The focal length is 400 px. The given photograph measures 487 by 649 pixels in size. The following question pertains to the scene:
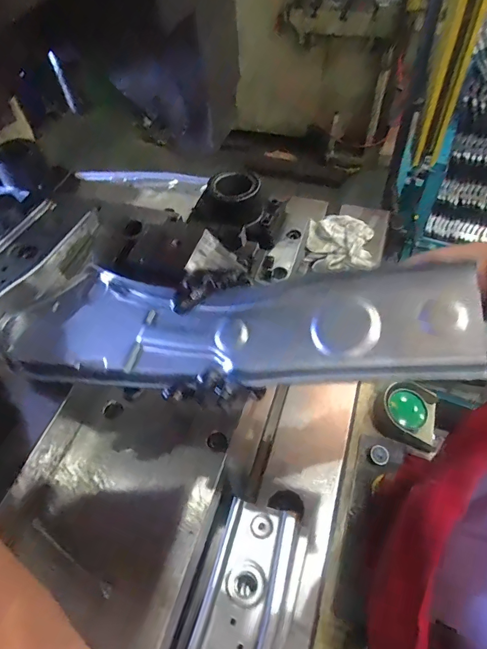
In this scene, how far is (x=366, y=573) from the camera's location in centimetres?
55.0

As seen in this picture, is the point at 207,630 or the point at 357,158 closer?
the point at 207,630

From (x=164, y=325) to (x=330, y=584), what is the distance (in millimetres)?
442

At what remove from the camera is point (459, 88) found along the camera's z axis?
85.3 centimetres

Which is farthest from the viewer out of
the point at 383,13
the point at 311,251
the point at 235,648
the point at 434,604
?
the point at 383,13

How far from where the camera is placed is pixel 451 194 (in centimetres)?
107.0

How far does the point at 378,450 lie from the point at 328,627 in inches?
9.57

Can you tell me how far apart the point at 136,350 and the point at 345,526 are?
42.6 cm

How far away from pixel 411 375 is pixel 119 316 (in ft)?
0.82

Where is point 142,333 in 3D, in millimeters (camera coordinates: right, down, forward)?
(-85, 8, 337)

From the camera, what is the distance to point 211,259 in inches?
17.24

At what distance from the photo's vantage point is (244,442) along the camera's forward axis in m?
0.59

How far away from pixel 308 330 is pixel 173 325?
0.376 feet

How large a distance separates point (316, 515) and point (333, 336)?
0.41m

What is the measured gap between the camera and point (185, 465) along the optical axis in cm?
44.8

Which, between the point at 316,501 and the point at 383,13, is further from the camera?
the point at 383,13

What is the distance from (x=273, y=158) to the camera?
7.905 ft

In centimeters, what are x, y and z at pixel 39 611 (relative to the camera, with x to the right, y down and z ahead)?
(-11.3, 15.9, 22.2)

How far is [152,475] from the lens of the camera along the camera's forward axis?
434mm

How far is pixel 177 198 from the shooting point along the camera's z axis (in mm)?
635

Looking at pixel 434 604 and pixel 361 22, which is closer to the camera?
pixel 434 604

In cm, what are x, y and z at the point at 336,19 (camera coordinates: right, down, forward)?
(45.3, -149.2, 197.5)

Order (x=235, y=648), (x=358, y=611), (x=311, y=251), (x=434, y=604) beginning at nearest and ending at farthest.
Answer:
(x=434, y=604), (x=235, y=648), (x=358, y=611), (x=311, y=251)
